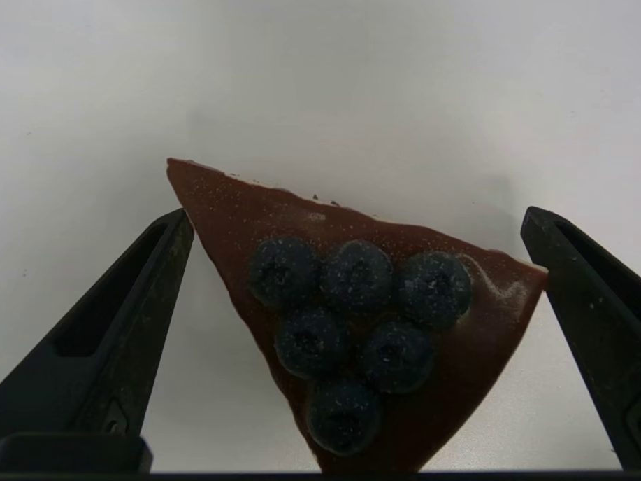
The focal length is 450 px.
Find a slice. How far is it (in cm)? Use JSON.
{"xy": [358, 283], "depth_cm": 9.0}
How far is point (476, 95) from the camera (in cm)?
15.0
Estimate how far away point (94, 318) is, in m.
0.085
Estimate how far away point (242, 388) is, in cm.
15.0
